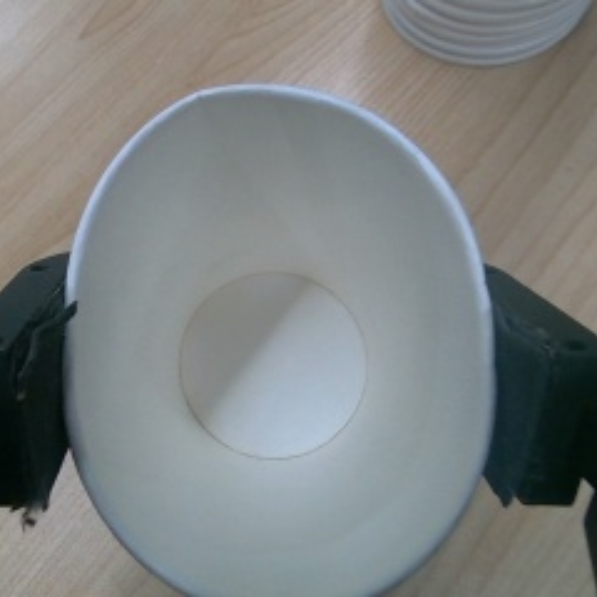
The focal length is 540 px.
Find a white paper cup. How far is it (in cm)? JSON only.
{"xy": [274, 349], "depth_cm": 12.9}
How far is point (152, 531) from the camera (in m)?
0.084
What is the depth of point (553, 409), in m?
0.071
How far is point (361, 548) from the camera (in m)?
0.085
